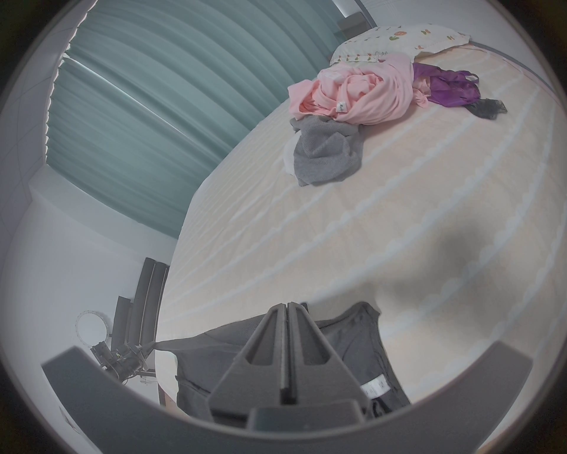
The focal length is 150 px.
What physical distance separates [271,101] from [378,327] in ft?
4.974

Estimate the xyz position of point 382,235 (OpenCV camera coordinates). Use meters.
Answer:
(0.127, 0.011, 0.174)

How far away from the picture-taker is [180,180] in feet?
4.916

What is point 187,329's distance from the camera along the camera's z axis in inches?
15.27

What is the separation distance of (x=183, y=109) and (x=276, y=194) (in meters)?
1.374

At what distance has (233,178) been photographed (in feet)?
2.159

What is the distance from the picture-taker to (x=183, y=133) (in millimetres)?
1119

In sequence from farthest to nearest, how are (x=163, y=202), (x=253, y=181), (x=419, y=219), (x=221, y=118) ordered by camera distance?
(x=163, y=202), (x=221, y=118), (x=253, y=181), (x=419, y=219)

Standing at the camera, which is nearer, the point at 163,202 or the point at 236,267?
the point at 236,267

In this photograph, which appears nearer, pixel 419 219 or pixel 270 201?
pixel 419 219

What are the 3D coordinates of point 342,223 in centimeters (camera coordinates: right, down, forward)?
(8.9, -0.6, 22.0)

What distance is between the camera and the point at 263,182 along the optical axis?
437 mm

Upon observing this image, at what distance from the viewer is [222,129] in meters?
1.185

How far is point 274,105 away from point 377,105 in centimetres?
127.4

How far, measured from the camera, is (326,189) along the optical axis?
0.269m

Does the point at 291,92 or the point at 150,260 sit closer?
the point at 291,92

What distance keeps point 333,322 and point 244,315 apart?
179 mm

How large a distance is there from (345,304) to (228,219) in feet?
1.404

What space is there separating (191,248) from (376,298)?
727mm

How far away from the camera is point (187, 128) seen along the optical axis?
3.601 feet

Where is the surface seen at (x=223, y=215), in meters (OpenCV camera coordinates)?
(-0.215, -0.044, 0.534)

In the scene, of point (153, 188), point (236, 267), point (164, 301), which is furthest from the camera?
point (153, 188)

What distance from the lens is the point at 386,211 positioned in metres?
0.182
